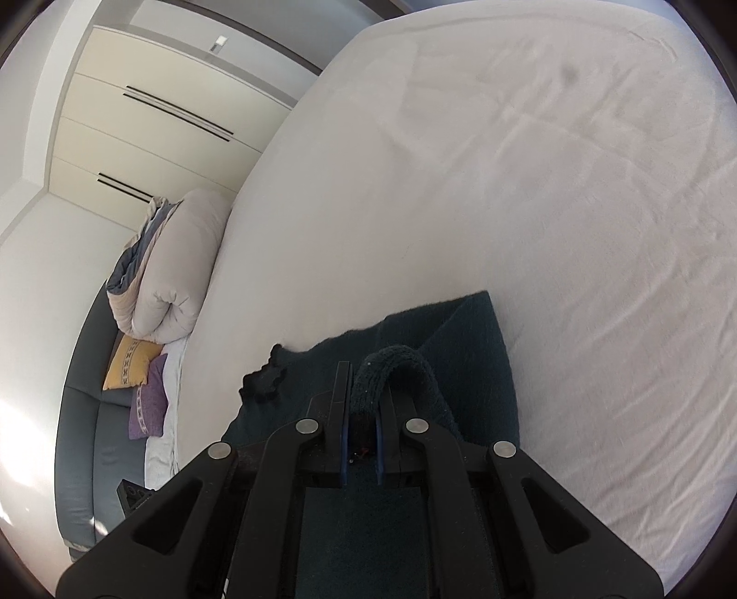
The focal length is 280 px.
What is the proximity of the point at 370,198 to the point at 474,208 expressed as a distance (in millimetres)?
128

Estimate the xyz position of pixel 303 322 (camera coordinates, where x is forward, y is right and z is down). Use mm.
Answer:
(305, -60, 22)

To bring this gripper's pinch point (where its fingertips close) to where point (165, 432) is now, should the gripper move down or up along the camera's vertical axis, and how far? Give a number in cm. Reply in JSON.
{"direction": "down", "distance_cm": 53.3}

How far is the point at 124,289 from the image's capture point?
890 mm

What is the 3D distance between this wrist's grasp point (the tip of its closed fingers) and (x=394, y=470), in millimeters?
65

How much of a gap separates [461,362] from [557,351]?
49mm

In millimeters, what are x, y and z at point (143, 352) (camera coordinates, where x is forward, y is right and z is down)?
(1148, -1121, 262)

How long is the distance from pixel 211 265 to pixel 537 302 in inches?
47.09

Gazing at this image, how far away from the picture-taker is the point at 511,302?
0.439 ft

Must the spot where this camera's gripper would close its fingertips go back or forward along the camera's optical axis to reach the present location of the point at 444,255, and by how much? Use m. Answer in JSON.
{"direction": "forward", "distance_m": 0.050}

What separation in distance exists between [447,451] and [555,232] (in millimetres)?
120

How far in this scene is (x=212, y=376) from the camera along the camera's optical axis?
57.6 cm

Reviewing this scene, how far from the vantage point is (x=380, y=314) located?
21.4 cm

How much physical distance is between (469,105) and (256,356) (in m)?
0.405

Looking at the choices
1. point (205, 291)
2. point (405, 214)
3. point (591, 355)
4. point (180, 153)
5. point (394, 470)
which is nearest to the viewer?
point (394, 470)

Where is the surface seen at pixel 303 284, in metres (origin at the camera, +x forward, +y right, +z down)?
(0.330, -0.065, -0.020)

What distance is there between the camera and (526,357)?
0.391 feet

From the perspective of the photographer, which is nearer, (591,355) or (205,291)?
(591,355)

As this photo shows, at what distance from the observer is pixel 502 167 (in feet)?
0.498

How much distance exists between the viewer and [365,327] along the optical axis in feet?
0.736

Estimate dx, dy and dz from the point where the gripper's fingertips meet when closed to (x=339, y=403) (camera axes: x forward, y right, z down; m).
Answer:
(-0.037, -0.008, -0.002)

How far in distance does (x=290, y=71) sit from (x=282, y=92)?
29.6cm

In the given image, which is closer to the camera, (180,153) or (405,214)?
(405,214)

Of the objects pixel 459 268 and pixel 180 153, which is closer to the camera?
pixel 459 268

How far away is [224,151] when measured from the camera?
180.6 centimetres

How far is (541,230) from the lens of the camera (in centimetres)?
12.5

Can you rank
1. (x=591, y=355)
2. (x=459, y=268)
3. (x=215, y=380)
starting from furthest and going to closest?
(x=215, y=380) → (x=459, y=268) → (x=591, y=355)
